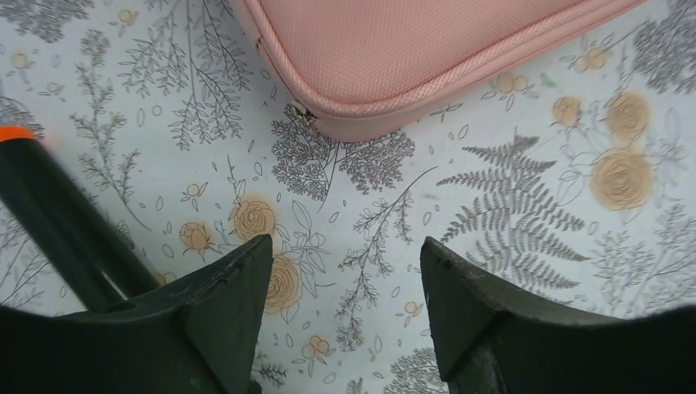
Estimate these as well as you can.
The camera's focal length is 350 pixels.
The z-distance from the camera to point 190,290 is 8.8 centimetres.
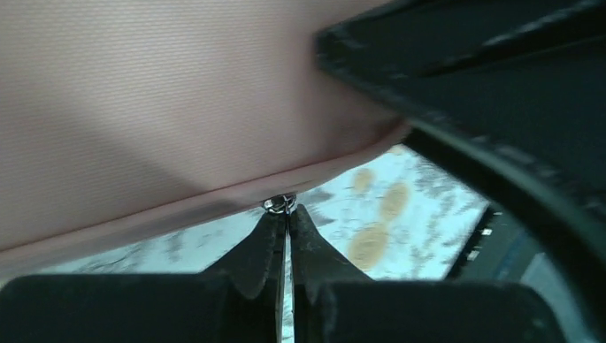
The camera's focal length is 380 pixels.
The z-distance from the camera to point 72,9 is 7.8 centimetres.
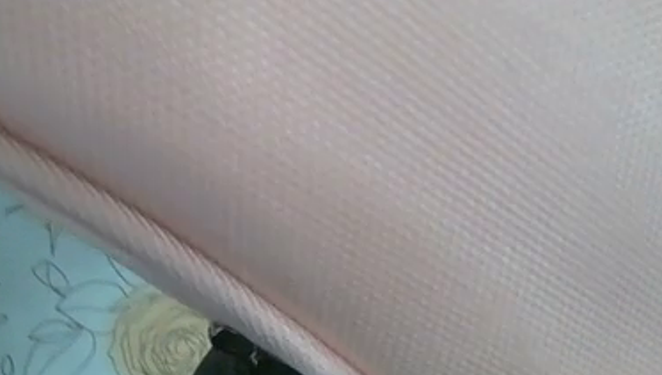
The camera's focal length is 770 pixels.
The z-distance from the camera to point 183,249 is 10.3 centimetres.
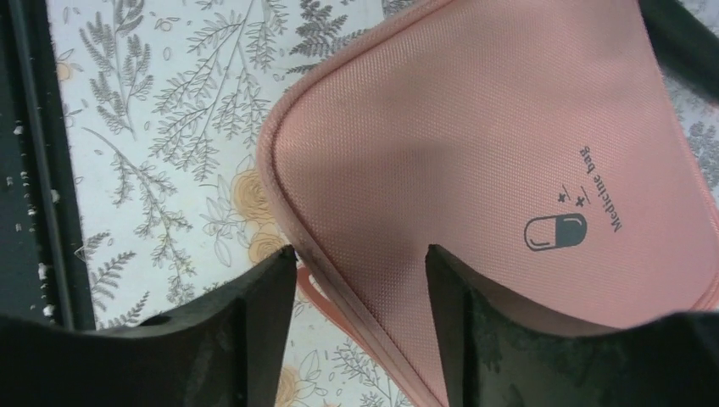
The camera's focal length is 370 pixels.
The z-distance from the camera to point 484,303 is 8.5 centimetres.
